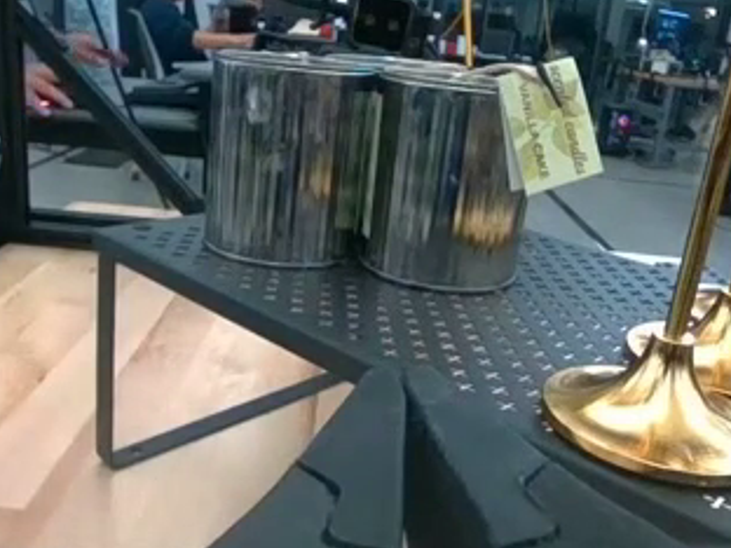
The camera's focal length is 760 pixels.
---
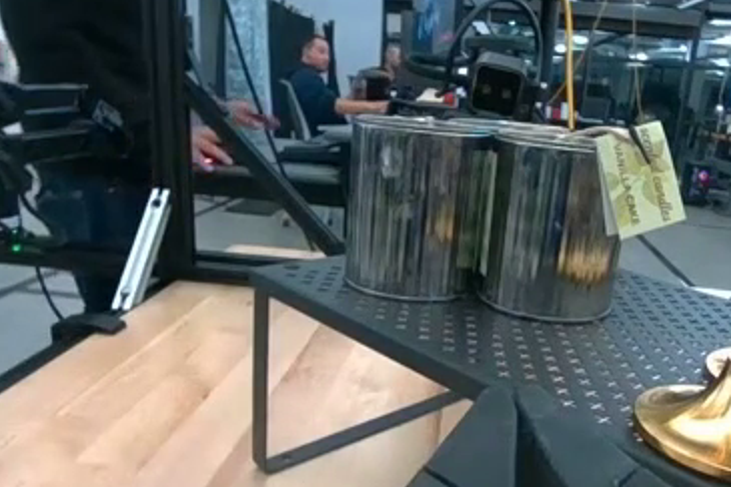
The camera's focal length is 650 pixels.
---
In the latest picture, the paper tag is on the right.
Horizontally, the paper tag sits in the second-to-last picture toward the right.
